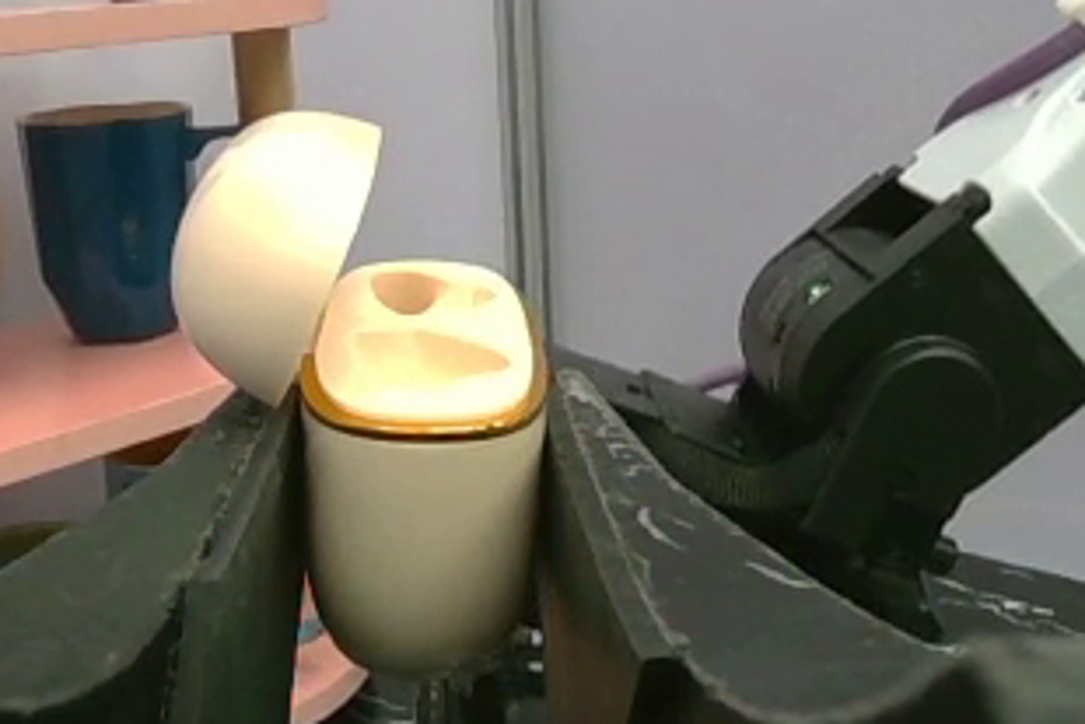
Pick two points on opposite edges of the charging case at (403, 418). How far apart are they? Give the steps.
Real span ~ 5.3 cm
Opposite edges: (263, 120), (506, 636)
Span in pixels = sqrt((506 - 263)**2 + (636 - 120)**2) = 570 px
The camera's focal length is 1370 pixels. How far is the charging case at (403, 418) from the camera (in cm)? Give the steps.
Distance = focal length * real span / span in pixels = 1370 * 5.3 / 570 = 12.7 cm
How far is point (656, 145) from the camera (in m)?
1.017
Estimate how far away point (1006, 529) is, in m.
0.887
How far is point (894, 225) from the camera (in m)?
0.341
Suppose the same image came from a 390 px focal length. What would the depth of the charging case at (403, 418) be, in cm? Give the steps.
Distance = focal length * real span / span in pixels = 390 * 5.3 / 570 = 3.6 cm
